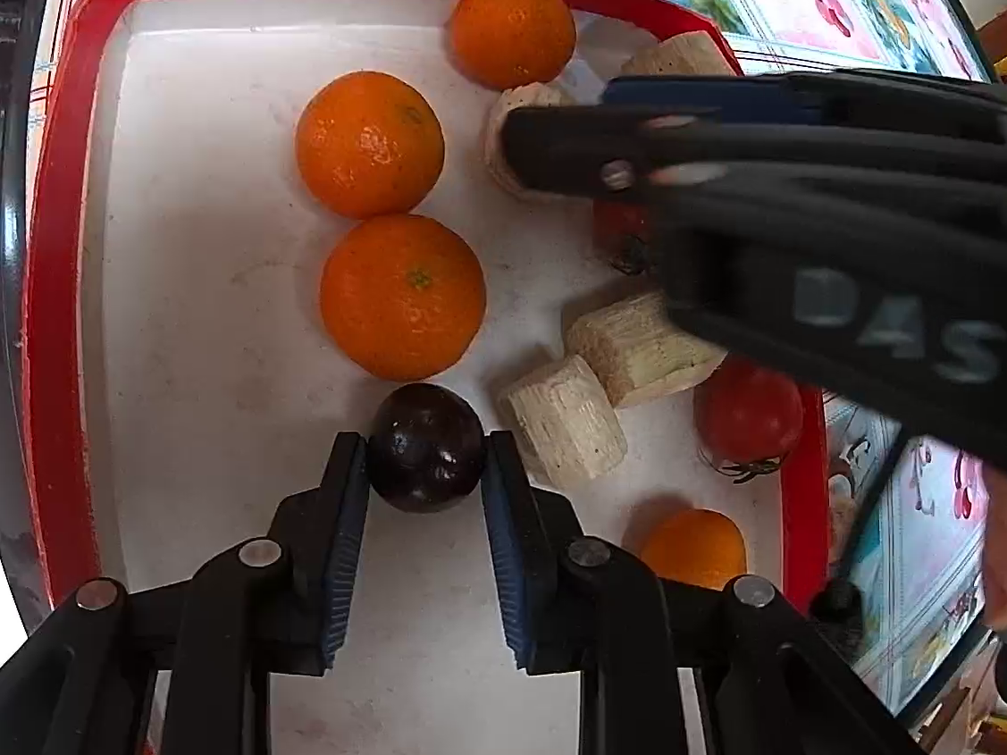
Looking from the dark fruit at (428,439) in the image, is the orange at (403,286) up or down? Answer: Up
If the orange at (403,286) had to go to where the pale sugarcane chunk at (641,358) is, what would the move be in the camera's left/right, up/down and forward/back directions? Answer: Right: 5.5cm, down: 1.6cm, forward: 1.5cm
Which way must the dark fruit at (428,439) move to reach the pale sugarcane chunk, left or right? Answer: Right
